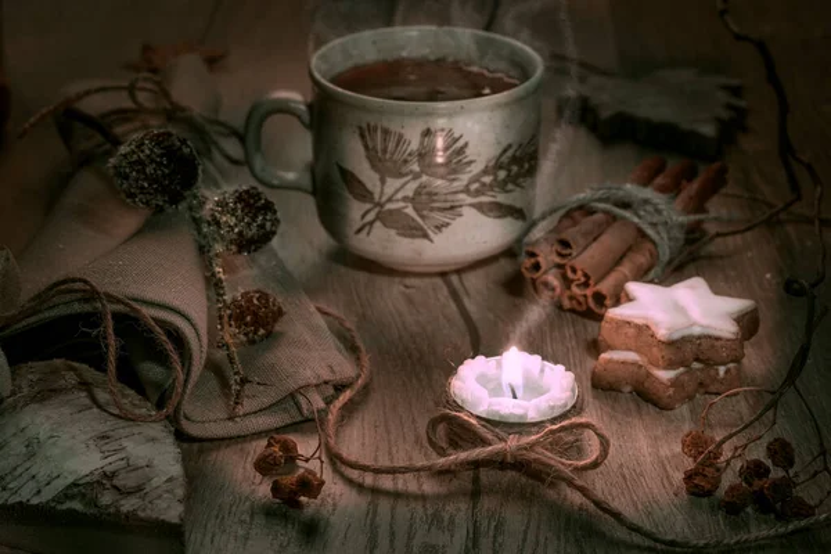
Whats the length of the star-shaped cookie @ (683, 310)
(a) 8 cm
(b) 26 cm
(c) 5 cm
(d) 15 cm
c

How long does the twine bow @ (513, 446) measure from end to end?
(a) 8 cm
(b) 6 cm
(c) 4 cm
b

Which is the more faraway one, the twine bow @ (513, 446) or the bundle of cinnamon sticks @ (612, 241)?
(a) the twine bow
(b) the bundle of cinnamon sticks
b

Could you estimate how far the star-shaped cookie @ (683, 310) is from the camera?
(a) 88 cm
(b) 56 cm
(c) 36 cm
b

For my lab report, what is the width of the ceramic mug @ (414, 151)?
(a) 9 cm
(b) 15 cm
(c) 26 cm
a

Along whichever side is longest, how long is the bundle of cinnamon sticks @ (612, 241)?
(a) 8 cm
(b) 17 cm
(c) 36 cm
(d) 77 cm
a

